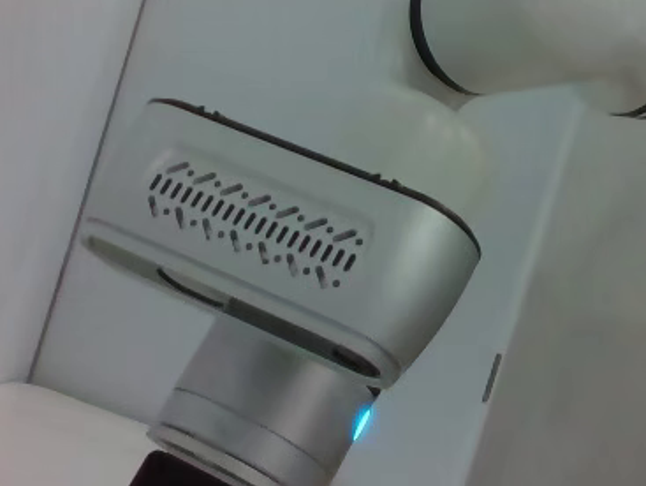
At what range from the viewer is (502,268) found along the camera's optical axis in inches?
36.30

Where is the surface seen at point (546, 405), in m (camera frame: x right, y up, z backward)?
(0.415, -0.303, -1.982)

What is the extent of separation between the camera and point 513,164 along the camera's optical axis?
0.91m

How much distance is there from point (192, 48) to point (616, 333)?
1.24m

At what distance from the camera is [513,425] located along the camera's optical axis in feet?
6.52

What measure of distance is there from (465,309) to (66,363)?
361mm

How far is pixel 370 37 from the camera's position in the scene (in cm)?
93.2

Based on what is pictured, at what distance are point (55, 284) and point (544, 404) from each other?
1.22 metres

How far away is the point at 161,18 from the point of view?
0.98 m

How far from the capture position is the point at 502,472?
199.5cm

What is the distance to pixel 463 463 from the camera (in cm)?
93.1

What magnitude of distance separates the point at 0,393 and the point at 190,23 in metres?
0.36

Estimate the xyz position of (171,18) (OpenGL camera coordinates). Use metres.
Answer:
(-0.136, 0.202, -0.974)

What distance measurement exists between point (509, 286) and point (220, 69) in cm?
32.1

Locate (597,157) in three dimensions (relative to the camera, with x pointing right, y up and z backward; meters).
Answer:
(0.505, 0.157, -1.943)

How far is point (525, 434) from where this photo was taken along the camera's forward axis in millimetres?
1988

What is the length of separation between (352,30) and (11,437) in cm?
43.3

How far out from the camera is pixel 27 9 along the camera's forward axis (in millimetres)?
819
